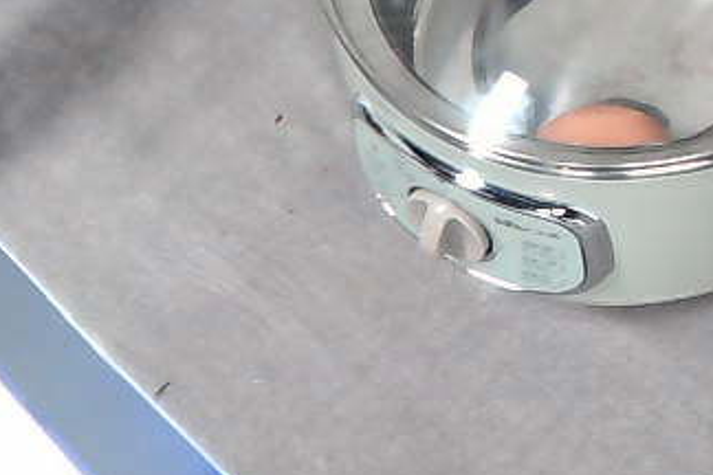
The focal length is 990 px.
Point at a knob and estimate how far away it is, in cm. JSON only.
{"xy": [450, 234], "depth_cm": 39.4}
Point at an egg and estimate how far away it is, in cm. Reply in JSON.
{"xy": [606, 124], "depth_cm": 45.4}
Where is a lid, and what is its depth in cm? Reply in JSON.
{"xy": [557, 34], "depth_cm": 47.9}
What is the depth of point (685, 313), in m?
0.452
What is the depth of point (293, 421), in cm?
47.6
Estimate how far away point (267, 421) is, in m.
0.478
